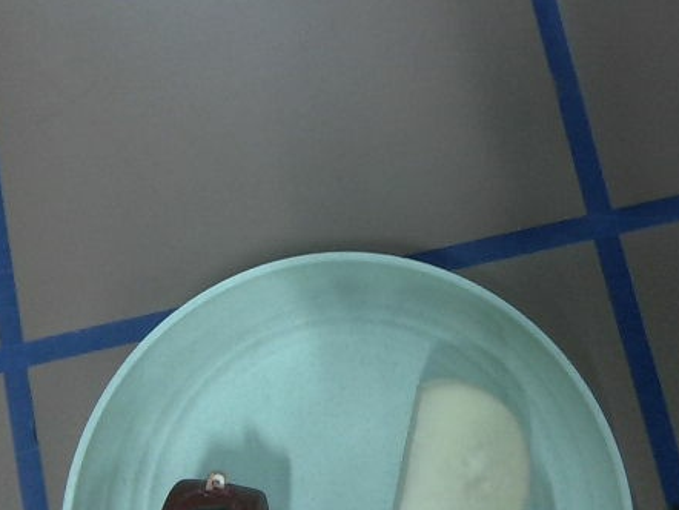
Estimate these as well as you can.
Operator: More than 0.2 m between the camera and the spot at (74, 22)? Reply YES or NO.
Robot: YES
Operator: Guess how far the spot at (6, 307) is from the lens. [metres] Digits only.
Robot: 0.295
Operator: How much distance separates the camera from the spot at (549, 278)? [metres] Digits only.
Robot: 0.274
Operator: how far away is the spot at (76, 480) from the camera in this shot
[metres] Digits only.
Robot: 0.256
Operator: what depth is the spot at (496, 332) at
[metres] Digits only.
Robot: 0.258
